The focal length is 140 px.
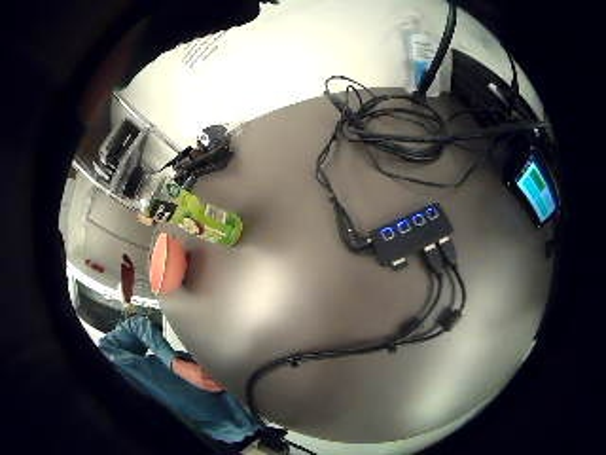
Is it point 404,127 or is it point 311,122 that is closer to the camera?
point 404,127

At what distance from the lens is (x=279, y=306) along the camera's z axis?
16.1 centimetres

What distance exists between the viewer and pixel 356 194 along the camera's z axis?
185 mm

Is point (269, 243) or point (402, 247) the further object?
point (269, 243)

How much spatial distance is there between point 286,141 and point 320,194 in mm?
178

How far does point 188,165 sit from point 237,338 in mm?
555

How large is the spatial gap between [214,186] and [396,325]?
1.543ft

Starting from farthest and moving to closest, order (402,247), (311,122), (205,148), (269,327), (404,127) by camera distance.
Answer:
(205,148)
(311,122)
(404,127)
(269,327)
(402,247)

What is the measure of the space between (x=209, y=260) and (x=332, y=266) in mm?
241

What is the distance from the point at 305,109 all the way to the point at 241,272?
16.74 inches

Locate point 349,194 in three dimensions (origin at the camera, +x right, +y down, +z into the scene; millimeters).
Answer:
(57, -34, 190)

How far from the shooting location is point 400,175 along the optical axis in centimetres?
17.1

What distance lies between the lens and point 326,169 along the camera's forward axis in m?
0.220

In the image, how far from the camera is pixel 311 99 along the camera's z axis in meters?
0.355

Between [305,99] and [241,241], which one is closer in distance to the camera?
[241,241]

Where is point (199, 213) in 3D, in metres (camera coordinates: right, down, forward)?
(-0.143, -0.008, 0.161)

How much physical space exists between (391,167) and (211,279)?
1.167 ft

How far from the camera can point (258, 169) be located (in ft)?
0.958

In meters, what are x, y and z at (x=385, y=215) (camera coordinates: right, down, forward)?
(0.094, -0.005, 0.160)

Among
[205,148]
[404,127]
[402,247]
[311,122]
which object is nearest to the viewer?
[402,247]

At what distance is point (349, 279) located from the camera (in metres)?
0.147

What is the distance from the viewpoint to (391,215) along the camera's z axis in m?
0.157

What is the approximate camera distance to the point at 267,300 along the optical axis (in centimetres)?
17.0
